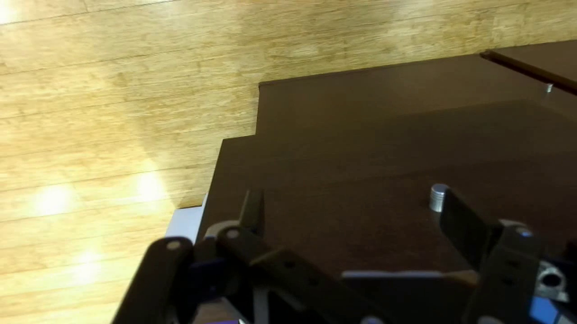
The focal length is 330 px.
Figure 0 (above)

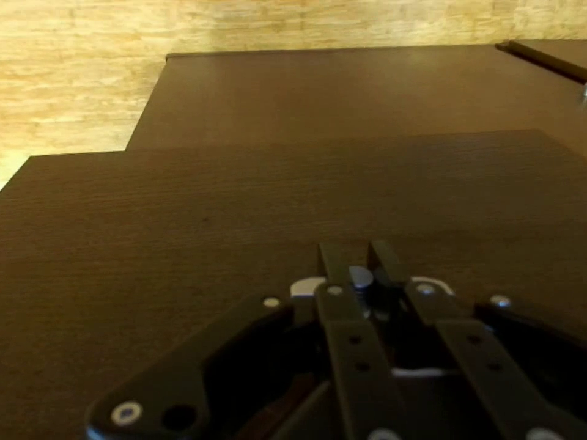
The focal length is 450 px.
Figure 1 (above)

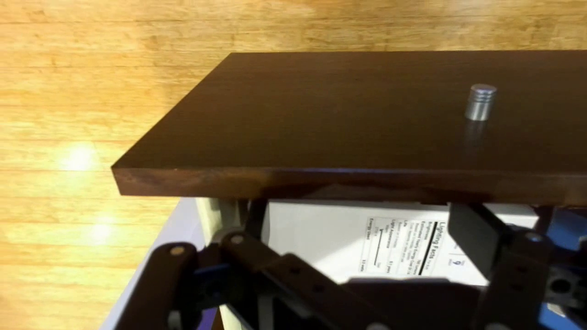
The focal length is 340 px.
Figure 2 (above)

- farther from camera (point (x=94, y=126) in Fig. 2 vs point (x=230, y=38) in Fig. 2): point (x=94, y=126) in Fig. 2
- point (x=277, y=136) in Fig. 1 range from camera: 0.558 m
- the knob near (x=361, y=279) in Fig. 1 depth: 0.144 m
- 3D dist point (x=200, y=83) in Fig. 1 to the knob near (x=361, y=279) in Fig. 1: 0.689 m
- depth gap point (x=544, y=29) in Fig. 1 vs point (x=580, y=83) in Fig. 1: 0.278 m
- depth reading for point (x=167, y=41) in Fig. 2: 1.049 m
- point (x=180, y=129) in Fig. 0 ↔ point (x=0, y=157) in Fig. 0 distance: 0.650 m
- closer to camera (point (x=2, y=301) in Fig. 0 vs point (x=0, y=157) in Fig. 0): point (x=0, y=157) in Fig. 0
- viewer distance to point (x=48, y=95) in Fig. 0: 1.067 m
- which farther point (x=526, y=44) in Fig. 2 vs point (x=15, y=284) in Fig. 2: point (x=15, y=284) in Fig. 2
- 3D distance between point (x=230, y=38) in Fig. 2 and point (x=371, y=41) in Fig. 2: 0.429 m
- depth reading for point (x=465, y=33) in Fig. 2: 0.985 m
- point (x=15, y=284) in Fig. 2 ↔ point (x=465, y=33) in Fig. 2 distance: 2.308 m
